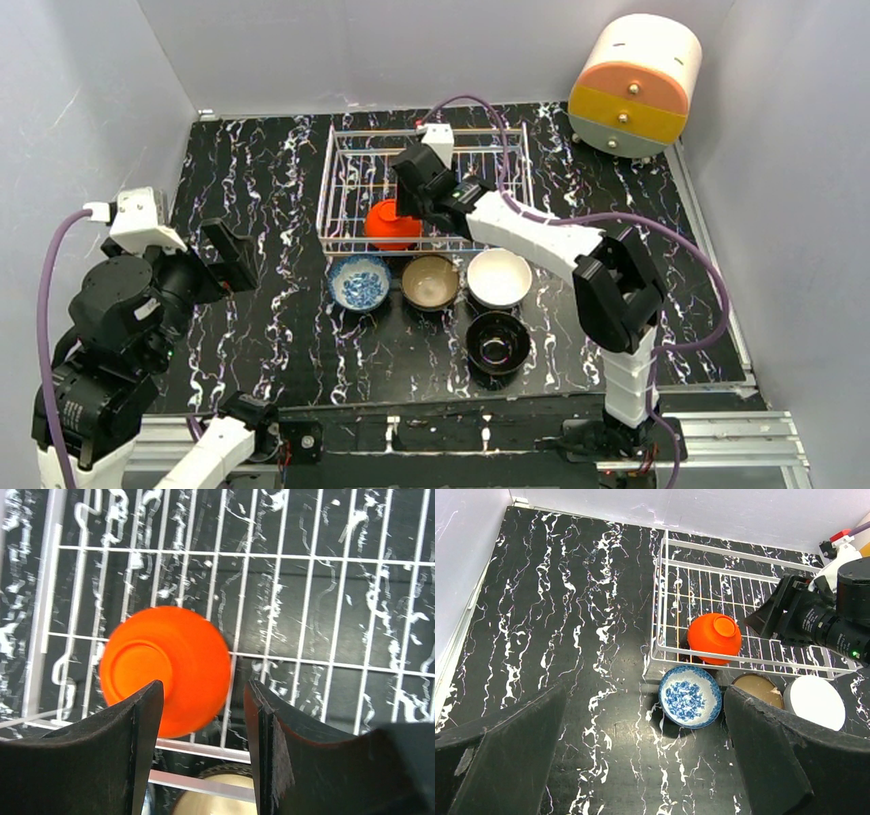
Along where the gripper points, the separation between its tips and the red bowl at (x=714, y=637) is 26.3 centimeters.
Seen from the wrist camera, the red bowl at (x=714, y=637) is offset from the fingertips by 12.4 centimeters to the right.
